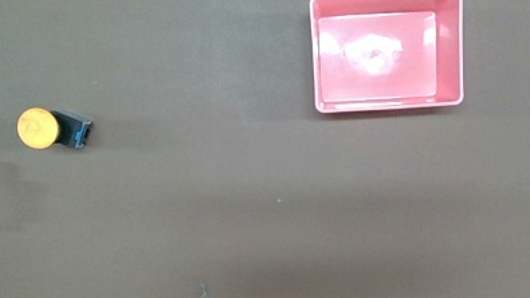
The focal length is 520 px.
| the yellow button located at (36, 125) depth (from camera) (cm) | 49.5 |
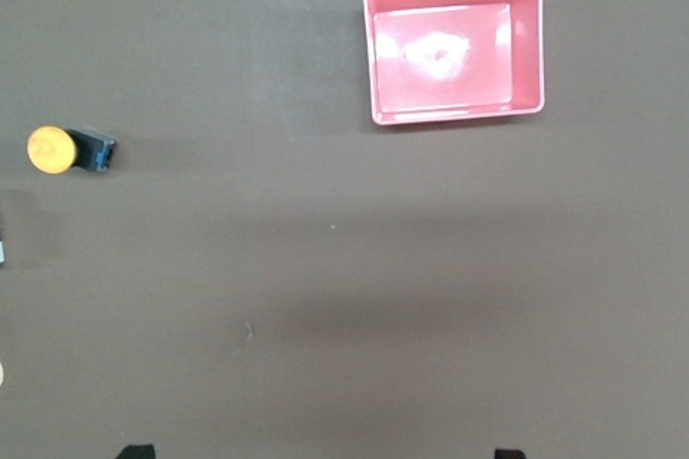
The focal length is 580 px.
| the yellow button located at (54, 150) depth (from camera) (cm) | 47.2 |
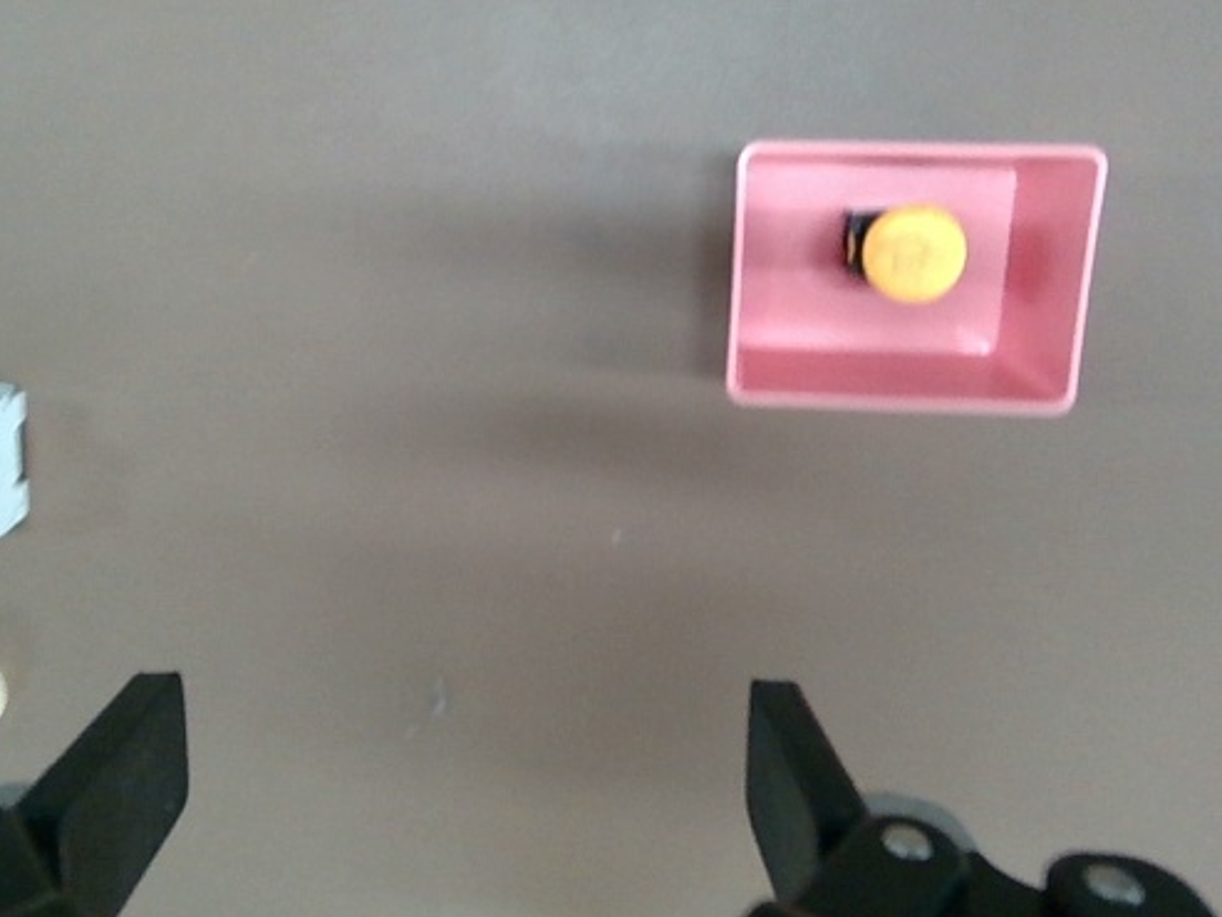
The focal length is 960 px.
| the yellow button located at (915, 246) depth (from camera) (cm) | 37.7 |
